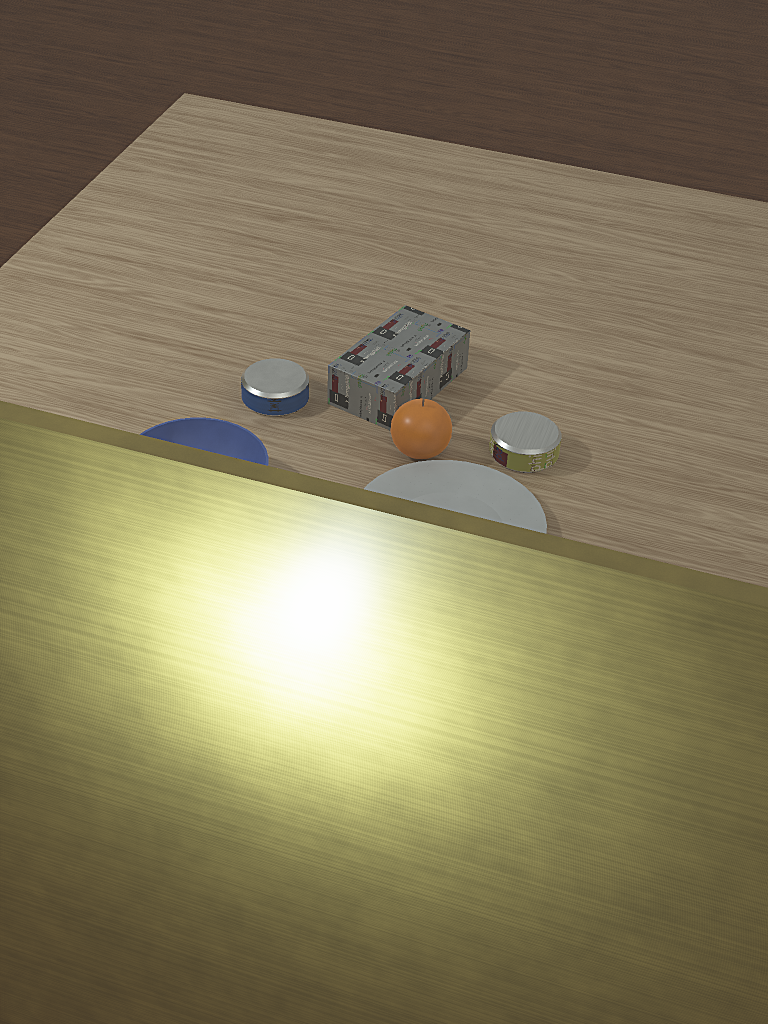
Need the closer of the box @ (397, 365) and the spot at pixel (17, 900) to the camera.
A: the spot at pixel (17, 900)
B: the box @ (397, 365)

A

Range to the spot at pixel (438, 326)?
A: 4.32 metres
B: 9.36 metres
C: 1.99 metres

C

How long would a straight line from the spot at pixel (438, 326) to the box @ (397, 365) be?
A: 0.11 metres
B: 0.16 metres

A

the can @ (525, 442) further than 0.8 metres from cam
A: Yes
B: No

A

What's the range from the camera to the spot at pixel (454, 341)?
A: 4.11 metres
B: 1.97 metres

B

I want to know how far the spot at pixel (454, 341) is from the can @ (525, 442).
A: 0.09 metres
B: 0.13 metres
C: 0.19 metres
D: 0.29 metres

C

